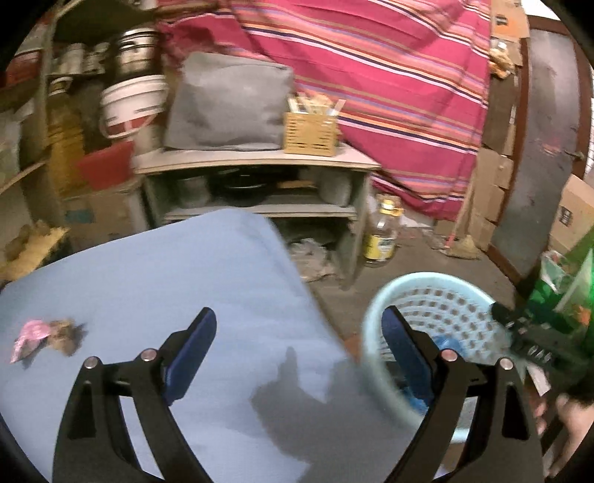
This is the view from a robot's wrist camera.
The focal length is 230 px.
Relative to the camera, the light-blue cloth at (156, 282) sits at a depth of 28.3 centimeters.
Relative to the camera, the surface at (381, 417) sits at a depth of 15.6 centimeters.
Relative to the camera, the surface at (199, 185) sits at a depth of 74.4 centimeters.
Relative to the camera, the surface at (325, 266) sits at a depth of 101.2 centimeters.
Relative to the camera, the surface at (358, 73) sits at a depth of 76.6 centimeters.
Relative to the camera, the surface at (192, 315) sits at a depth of 24.8 centimeters.
